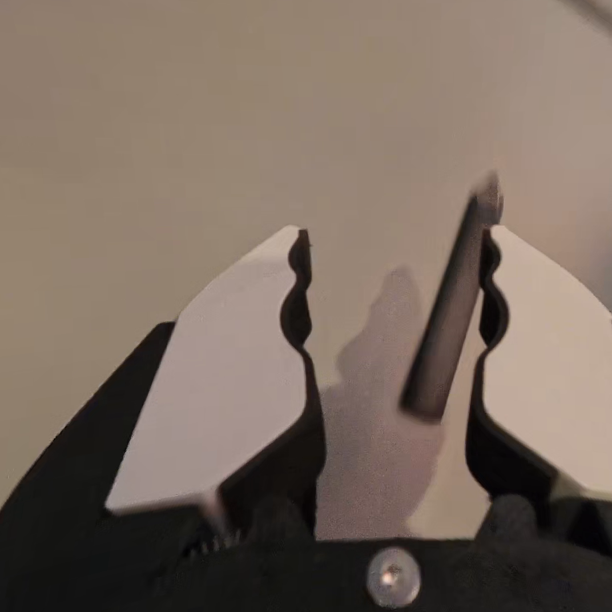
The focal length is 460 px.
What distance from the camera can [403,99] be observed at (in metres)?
0.249

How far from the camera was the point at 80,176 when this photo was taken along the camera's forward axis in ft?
0.747

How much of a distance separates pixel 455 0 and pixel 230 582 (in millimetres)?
331

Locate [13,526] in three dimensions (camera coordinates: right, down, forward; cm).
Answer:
(-3.5, 2.7, 7.1)

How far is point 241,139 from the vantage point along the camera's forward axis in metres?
0.237

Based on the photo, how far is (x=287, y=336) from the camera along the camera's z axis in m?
0.096

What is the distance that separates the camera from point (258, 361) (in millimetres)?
88

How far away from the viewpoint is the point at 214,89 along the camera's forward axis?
24.3 centimetres

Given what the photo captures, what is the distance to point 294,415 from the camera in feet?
0.253

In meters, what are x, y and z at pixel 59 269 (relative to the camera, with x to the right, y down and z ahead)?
(-0.099, -0.018, 0.218)

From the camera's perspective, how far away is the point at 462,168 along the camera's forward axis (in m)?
0.241

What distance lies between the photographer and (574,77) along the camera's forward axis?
0.262m

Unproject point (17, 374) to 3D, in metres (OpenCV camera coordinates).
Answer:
(-0.106, 0.023, 0.207)
